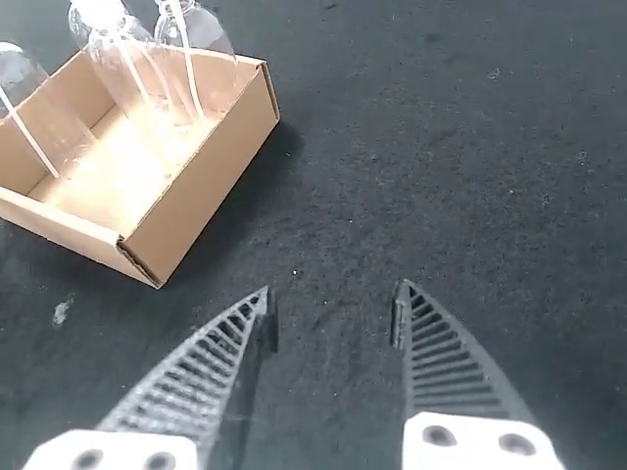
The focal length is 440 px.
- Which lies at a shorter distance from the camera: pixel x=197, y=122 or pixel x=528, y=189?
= pixel x=528, y=189
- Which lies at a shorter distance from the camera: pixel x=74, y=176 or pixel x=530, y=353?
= pixel x=530, y=353
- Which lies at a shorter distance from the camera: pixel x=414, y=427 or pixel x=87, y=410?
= pixel x=414, y=427
